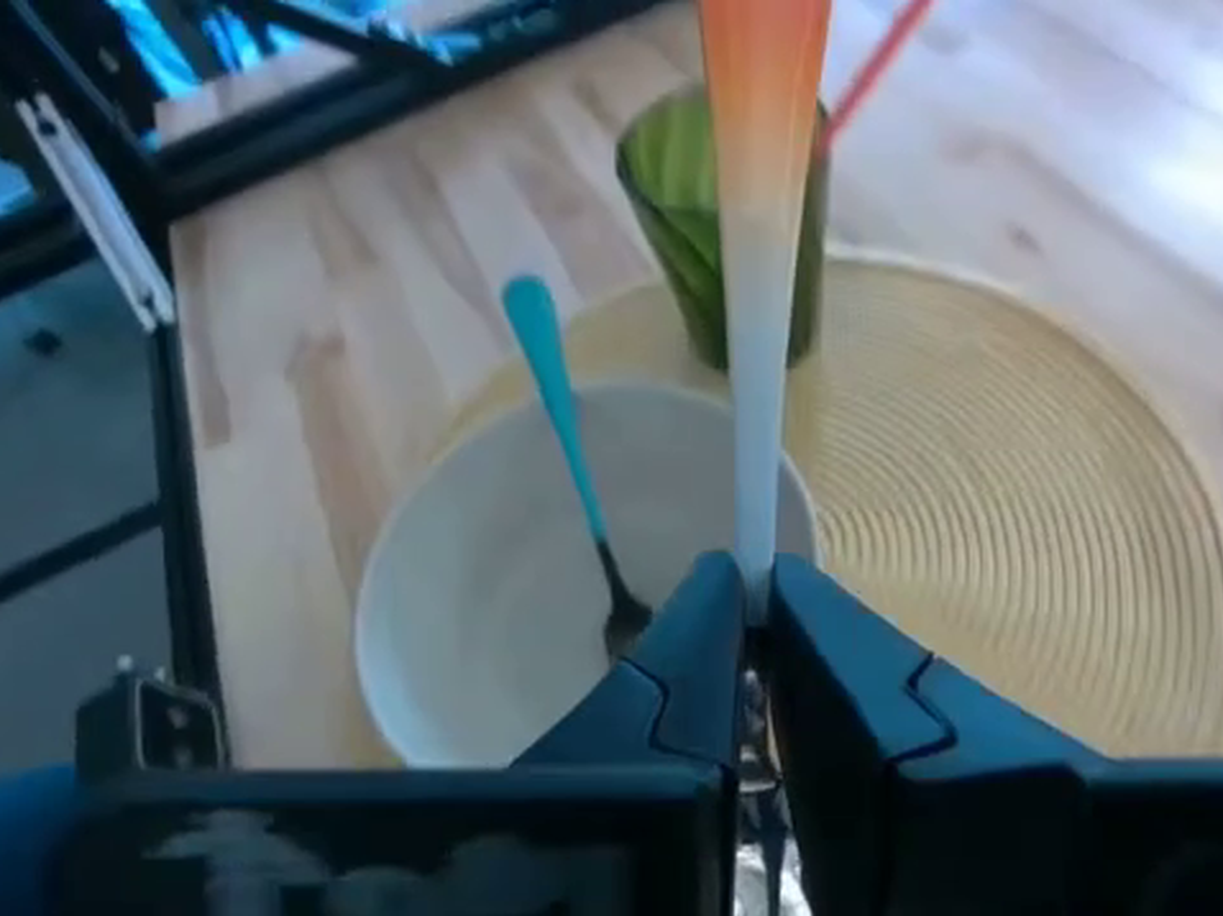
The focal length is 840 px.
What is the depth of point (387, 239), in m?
0.532
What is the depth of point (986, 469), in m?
0.359
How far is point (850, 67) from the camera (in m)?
0.545
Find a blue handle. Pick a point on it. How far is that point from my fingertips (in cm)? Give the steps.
Where the fingertips would meet: at (770, 597), depth ≈ 10.9 cm
Blue handle: at (530, 310), depth ≈ 33.7 cm
Ahead = object depth - fingertip depth = 33.7 - 10.9 = 22.8 cm
Right of the fingertips ≈ -7.5 cm
Down from the fingertips ≈ -7.7 cm
Total distance = √(ahead² + right² + down²) = √(22.8² + (-7.5)² + (-7.7)²) = 25.2 cm
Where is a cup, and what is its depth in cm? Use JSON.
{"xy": [669, 144], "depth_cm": 35.5}
